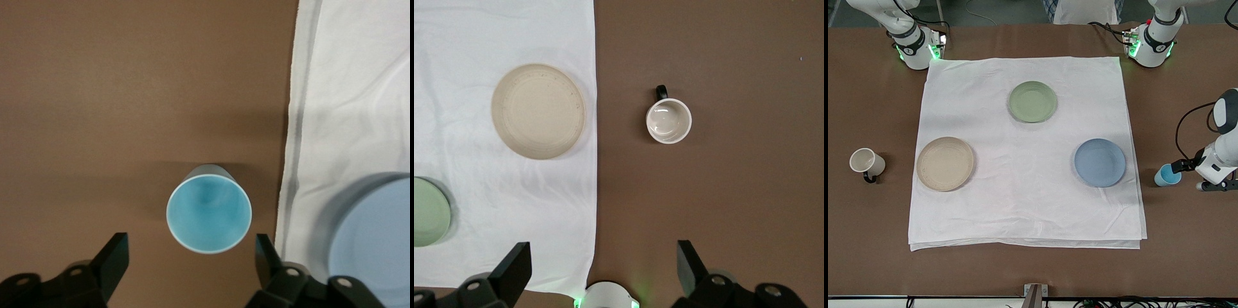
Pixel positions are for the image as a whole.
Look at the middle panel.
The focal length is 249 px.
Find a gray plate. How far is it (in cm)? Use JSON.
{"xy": [539, 111], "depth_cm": 60.0}
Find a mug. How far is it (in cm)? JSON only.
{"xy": [669, 121], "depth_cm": 60.0}
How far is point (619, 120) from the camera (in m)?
0.609
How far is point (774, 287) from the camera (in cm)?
9.6
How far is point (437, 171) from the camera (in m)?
0.645
